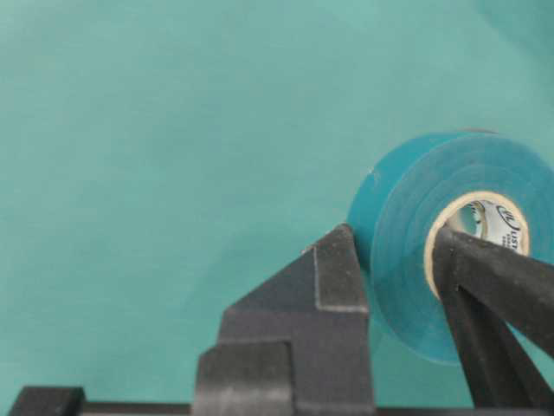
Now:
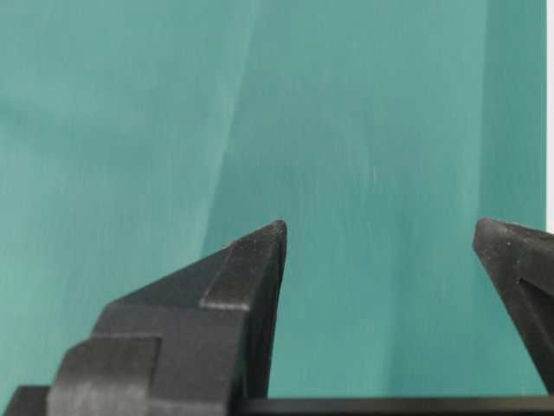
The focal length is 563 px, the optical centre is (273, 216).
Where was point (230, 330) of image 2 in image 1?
on the gripper
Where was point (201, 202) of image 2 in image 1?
out of view
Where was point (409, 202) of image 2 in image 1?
out of view
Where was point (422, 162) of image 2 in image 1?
out of view
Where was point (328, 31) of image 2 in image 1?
[386, 359]
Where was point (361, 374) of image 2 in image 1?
out of view
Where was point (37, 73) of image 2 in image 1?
[16, 342]
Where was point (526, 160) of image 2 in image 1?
out of view
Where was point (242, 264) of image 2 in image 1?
on the gripper
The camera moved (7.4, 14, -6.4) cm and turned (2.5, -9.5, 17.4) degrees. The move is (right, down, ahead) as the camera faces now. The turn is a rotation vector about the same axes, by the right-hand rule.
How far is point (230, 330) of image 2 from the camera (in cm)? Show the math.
Same point in image 1: it moves with the camera, so can't triangulate
Depth ≈ 8.2 cm
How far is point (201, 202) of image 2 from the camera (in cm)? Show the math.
Same point in image 1: out of view, so can't triangulate
Depth ≈ 25.5 cm
